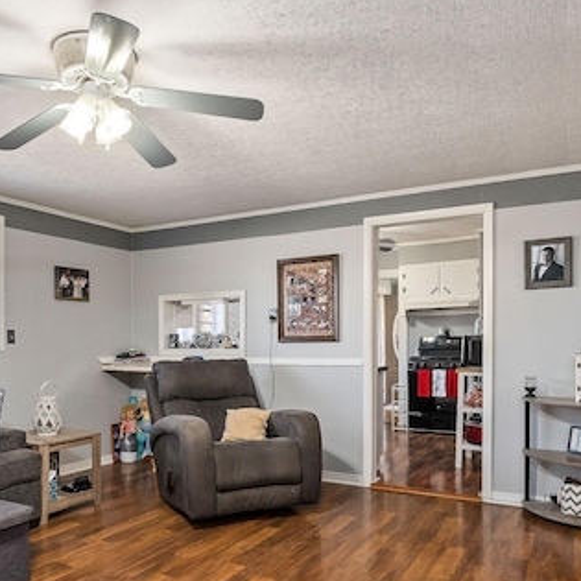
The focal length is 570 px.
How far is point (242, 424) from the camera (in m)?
4.281
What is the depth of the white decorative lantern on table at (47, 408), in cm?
398.6
